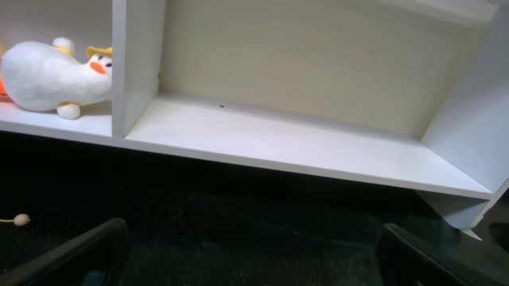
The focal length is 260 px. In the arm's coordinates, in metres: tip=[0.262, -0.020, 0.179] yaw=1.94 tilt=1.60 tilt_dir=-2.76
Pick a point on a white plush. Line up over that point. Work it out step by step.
White plush: pixel (55, 79)
Spot straight below the gripper: below the picture
Gap right in the picture ≈ -0.225 m
Gap up in the picture ≈ 0.212 m
Picture right, in the arm's axes = (cos(yaw), sin(yaw)) = (cos(1.94), sin(1.94)) = (-0.361, 0.933)
Picture up, in the arm's axes = (-sin(yaw), cos(yaw)) = (-0.933, -0.361)
Move = gap right × picture right + gap up × picture up = -0.225 × (-0.361, 0.933) + 0.212 × (-0.933, -0.361) = (-0.117, -0.286) m
New position = tip + move = (0.262, -0.020) + (-0.117, -0.286) = (0.145, -0.306) m
Distance to move = √((-0.117)² + (-0.286)²) = 0.309 m
Lined up to begin with (within 0.02 m)? 0.309 ≥ 0.02, so no
